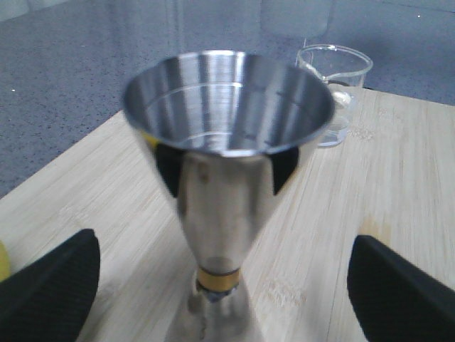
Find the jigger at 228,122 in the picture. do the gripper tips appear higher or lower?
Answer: Lower.
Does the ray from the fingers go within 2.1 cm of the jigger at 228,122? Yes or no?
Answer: No.
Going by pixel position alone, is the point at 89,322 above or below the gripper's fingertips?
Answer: Below.
